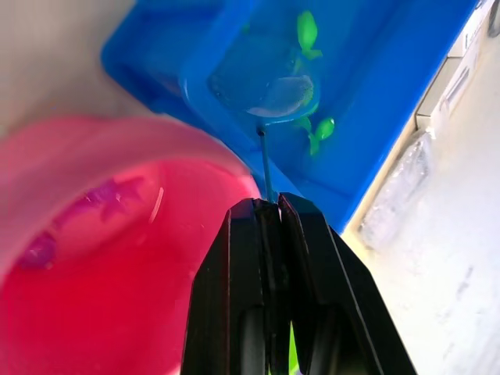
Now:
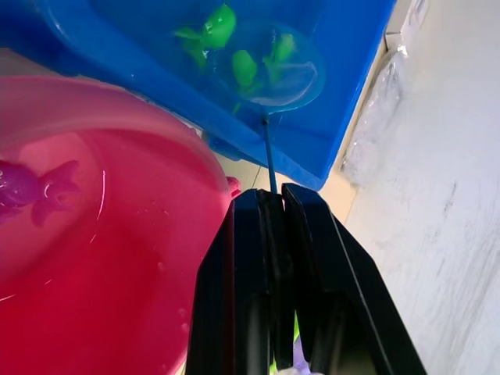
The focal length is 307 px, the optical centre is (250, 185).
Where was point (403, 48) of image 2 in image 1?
[431, 130]
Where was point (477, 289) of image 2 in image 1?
out of view
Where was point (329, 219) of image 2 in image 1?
on the gripper
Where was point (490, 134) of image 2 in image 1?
out of view
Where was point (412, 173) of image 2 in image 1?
[428, 248]
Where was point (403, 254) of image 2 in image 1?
[409, 329]
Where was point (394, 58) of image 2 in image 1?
[423, 137]
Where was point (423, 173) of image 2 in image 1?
[439, 250]
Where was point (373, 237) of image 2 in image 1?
hidden
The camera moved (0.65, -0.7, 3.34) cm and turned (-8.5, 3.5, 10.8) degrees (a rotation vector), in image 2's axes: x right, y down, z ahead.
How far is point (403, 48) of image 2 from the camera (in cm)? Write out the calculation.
Match in image 1: (431, 130)
Lens distortion: small
Without the rotation = (431, 130) rotated by (8.5, -3.5, -10.8) degrees = (396, 52)
Disparity in x = 396 - 403 = -7 px, too small to triangulate
Estimated depth ≈ 52.3 cm
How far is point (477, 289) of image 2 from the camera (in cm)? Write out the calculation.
Match in image 1: out of view, so can't triangulate
Estimated depth ≈ 52.1 cm
